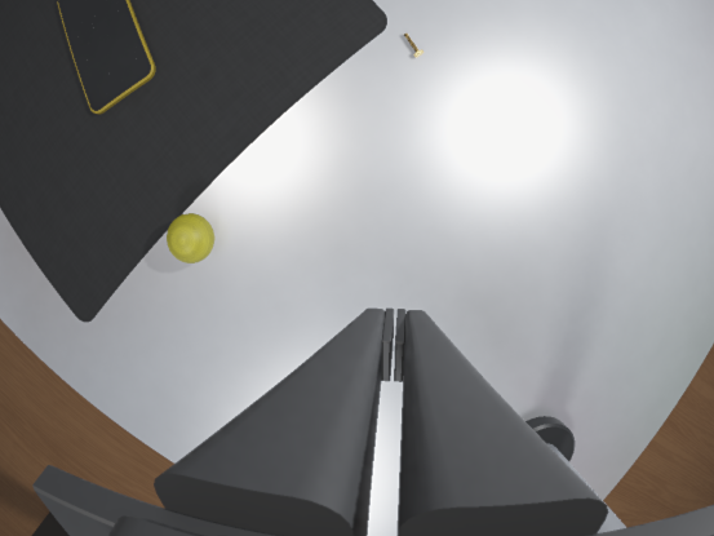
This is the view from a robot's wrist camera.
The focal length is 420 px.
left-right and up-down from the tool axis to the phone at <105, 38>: left: 0.293 metres and up: 0.140 metres
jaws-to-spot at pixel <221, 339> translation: left: 0.173 metres, down: 0.149 metres and forward: 0.204 metres
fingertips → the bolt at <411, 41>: 0.316 metres
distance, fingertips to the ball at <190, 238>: 0.259 metres
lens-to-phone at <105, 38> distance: 0.305 metres
